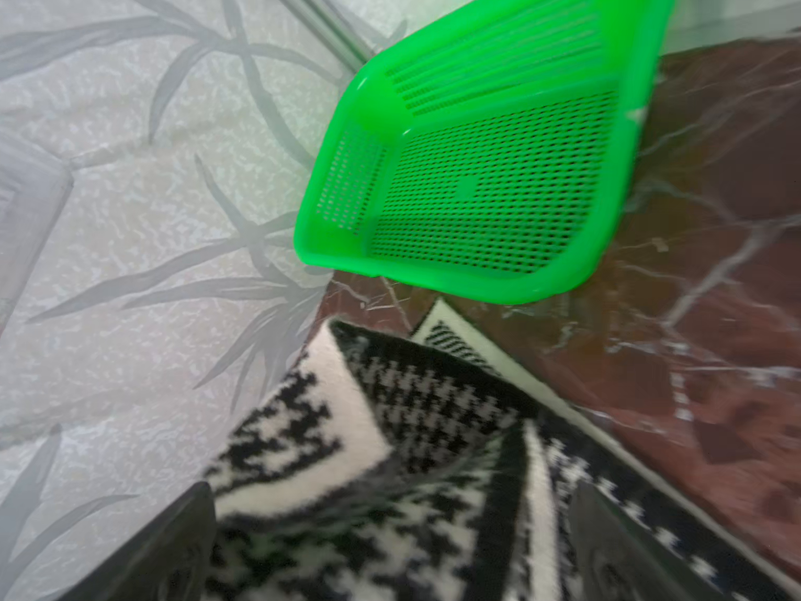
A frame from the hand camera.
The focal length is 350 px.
Q: Say the move that gets the fingers lined up with the green basket seen at (486, 187). Give it in cm.
A: Move the gripper 10.1 cm to the right and 1.6 cm up.
Q: Compute the distance along the gripper's forward axis from the finger tips to the green basket seen at (486, 187). Give it in cm.
A: Something like 32.7 cm.
